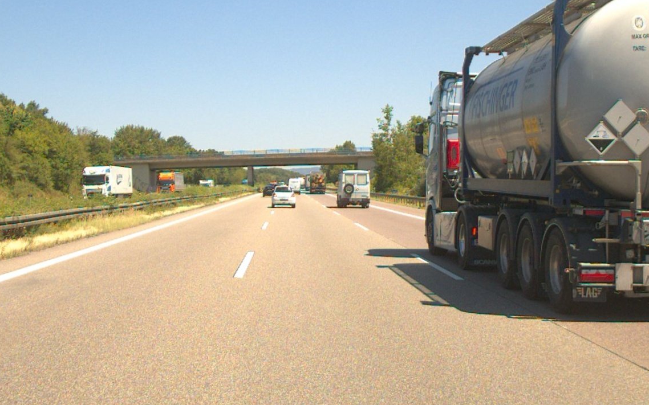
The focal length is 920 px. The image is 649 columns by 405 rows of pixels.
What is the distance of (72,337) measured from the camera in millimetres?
9495

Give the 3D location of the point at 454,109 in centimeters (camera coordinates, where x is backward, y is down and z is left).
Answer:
(-1959, -189, -277)

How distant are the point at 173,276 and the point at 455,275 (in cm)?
494

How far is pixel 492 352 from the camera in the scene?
879 centimetres

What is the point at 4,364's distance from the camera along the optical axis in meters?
8.01

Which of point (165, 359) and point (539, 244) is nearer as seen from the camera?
point (165, 359)

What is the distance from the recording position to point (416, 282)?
15.3 metres

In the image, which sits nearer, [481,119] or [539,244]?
[539,244]

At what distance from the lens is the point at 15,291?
537 inches

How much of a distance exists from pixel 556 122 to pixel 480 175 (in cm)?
472

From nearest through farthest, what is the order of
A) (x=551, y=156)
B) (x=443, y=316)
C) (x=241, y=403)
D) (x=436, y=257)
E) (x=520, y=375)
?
1. (x=241, y=403)
2. (x=520, y=375)
3. (x=443, y=316)
4. (x=551, y=156)
5. (x=436, y=257)

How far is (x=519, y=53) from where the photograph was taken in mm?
14831

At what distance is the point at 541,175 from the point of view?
12352 millimetres

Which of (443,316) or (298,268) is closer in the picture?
(443,316)

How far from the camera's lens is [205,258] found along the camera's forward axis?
775 inches

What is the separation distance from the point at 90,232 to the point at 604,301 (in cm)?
2196

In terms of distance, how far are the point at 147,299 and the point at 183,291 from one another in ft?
3.20

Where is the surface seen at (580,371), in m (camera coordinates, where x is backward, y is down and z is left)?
(-7.98, 1.38, -2.19)

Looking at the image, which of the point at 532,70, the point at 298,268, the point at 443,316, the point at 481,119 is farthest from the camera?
the point at 298,268

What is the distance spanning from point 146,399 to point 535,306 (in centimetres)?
683

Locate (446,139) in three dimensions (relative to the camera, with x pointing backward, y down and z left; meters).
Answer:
(-19.54, -1.27, -2.60)

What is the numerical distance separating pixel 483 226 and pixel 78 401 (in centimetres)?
1036

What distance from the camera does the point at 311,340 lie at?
31.0 feet
